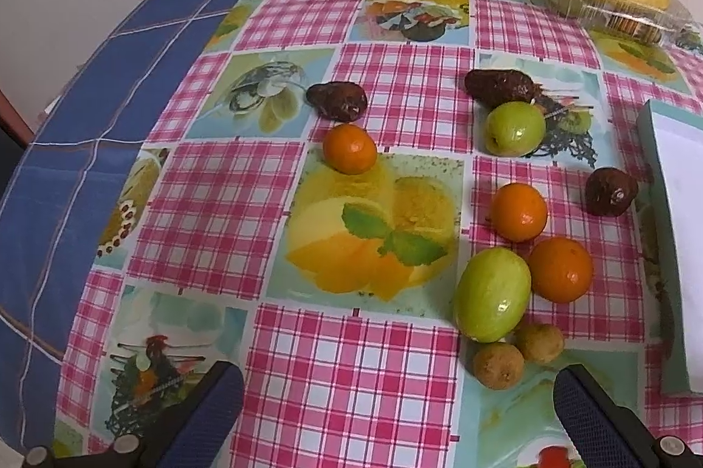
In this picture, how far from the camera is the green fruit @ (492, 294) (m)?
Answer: 0.178
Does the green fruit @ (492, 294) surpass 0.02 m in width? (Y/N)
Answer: Y.
